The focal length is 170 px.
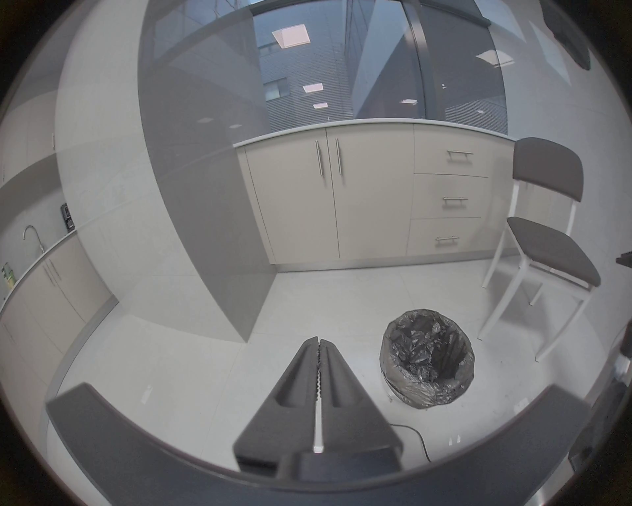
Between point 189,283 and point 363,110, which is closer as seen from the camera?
point 189,283

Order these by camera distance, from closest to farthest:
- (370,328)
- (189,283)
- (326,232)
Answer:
(189,283), (370,328), (326,232)

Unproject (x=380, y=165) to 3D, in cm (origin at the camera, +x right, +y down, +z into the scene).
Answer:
(27.9, -38.2, 66.4)

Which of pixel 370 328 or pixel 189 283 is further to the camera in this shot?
pixel 370 328

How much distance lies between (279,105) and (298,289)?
1322mm

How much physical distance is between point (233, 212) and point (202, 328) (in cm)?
55.4

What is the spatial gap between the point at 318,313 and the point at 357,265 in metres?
0.398

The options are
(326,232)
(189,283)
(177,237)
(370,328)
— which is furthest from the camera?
(326,232)

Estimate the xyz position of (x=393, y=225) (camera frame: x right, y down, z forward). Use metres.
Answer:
(0.391, -0.142, 0.806)

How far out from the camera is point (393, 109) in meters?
0.937

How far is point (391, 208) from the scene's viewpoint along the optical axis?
76.2 cm

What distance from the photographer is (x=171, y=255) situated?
17.59 inches

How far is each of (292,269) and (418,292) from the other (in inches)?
29.63

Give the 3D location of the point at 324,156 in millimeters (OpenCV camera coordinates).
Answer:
(39, -415, 673)

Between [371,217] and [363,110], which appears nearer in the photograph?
[371,217]

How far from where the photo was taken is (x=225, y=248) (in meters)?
0.614

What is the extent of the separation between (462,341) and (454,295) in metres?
0.522

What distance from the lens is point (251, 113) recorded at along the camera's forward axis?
2.567 feet

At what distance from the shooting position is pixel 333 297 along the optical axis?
2.843ft

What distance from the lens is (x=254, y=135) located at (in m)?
0.831

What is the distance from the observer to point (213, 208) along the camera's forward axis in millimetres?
553

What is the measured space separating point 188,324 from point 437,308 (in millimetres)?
1211

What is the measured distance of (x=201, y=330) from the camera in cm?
68.4
